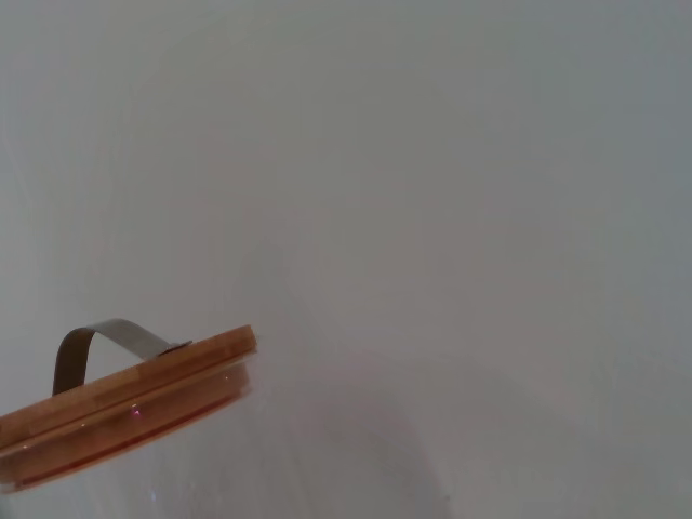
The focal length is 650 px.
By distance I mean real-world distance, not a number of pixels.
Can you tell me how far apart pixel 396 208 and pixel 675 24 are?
0.196m

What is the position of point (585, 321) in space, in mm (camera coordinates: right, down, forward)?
(141, 37, 400)

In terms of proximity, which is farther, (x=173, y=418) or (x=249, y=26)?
(x=249, y=26)

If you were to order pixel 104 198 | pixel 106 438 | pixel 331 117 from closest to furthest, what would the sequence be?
pixel 106 438
pixel 331 117
pixel 104 198

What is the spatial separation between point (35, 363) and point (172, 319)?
13.6 cm

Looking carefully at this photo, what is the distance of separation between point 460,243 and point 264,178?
0.145m

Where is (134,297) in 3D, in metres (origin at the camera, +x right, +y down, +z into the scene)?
(-0.166, 0.028, 0.499)

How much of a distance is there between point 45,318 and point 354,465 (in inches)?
10.84

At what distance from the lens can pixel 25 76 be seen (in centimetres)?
51.9

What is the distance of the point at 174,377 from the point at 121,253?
23.5 cm

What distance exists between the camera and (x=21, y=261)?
1.736ft

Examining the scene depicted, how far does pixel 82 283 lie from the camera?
513 millimetres

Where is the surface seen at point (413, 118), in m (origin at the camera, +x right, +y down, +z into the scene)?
(0.039, -0.093, 0.428)

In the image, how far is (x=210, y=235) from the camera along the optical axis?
476 mm

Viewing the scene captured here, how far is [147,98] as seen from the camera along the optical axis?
487 millimetres

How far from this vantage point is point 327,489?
0.457 meters

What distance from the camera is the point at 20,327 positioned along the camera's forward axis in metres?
0.540

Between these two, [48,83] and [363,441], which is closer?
[363,441]

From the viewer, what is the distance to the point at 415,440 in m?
0.435

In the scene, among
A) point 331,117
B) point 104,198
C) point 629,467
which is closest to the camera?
point 629,467

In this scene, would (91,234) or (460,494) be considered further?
(91,234)

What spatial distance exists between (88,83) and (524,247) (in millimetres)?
346

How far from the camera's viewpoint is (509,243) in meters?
0.412
